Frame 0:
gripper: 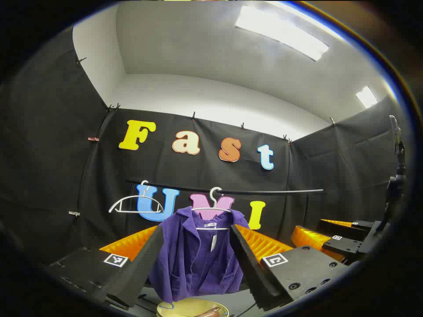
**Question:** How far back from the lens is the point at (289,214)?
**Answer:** approx. 107.9 cm

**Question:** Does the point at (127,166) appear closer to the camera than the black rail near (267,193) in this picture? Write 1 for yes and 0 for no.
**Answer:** 0

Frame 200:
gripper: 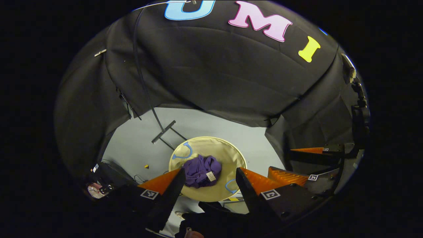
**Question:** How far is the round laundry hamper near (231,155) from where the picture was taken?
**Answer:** approx. 52.6 cm

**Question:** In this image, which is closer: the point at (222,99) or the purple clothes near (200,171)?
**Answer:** the purple clothes near (200,171)

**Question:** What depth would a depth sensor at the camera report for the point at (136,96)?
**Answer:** approx. 83.1 cm

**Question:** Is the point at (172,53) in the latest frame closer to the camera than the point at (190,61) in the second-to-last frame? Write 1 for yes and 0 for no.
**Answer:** 1

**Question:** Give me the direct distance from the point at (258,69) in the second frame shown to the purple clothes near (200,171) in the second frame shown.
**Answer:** approx. 84.2 cm

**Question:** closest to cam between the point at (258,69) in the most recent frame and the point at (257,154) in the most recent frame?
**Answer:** the point at (258,69) in the most recent frame

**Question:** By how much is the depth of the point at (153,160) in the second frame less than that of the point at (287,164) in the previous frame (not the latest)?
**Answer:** 58.8 cm

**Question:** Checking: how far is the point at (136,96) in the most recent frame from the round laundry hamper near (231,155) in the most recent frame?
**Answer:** approx. 100.8 cm

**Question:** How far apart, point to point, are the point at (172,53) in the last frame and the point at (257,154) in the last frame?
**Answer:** approx. 116.1 cm

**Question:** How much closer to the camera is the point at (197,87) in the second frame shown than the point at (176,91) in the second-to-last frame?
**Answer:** 102.1 cm

